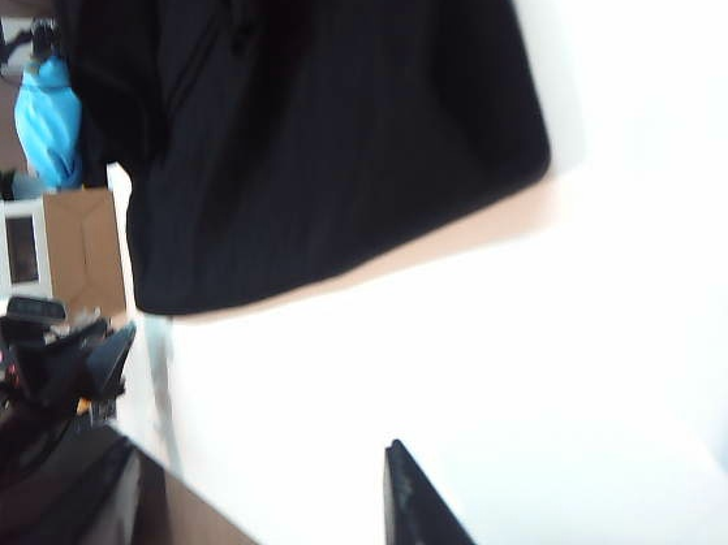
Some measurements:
<question>How much does the wrist need to advance for the fingertips to be even with the black cloth at [309, 95]? A rough figure will do.</question>
<answer>In the pointing direction, the distance still to close between the jaws and the black cloth at [309, 95] is 0.15 meters.</answer>
<question>What planar move lines the claw up with the black cloth at [309, 95], no forward motion? A rough figure will do.</question>
<answer>Lining the jaws up with the black cloth at [309, 95] requires a translation of 0.00 meters right and 0.01 meters up.</answer>
